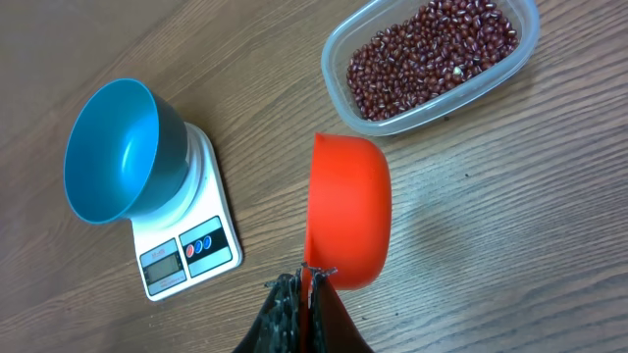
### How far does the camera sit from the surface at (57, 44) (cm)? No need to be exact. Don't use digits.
fifty-two centimetres

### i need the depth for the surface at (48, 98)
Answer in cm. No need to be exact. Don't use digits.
sixty-one centimetres

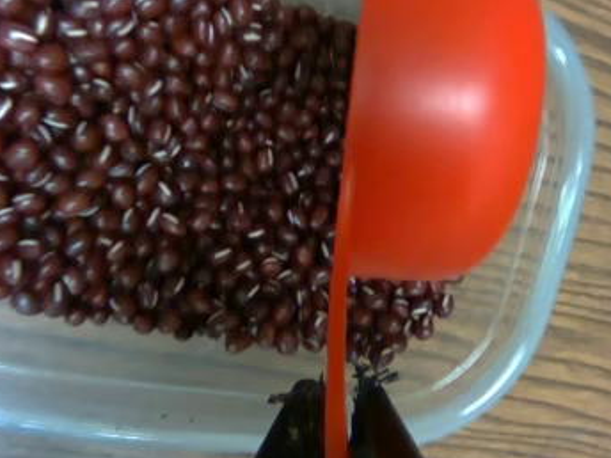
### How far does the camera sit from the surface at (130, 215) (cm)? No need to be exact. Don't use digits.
fifteen centimetres

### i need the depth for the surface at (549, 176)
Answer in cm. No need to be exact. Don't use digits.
fourteen centimetres

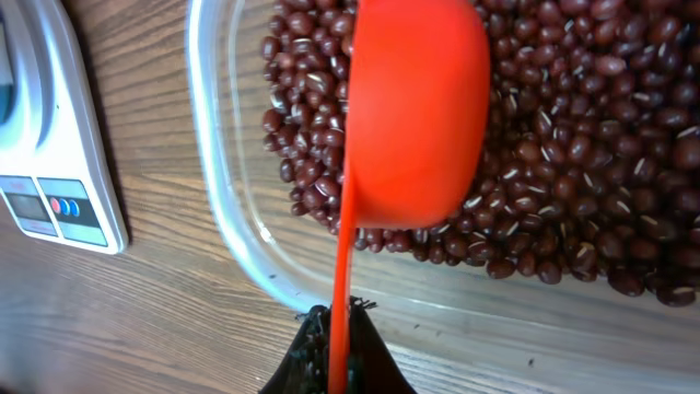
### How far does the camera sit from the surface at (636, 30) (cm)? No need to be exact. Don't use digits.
nine centimetres

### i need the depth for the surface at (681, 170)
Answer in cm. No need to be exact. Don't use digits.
nine centimetres

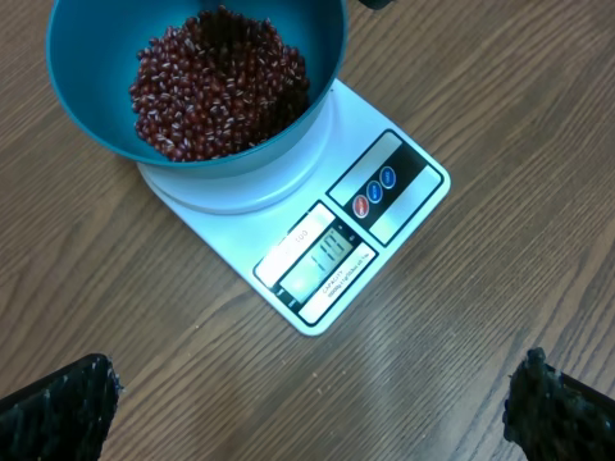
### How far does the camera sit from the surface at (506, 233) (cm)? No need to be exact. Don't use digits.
twenty-nine centimetres

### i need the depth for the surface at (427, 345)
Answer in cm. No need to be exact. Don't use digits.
twenty-eight centimetres

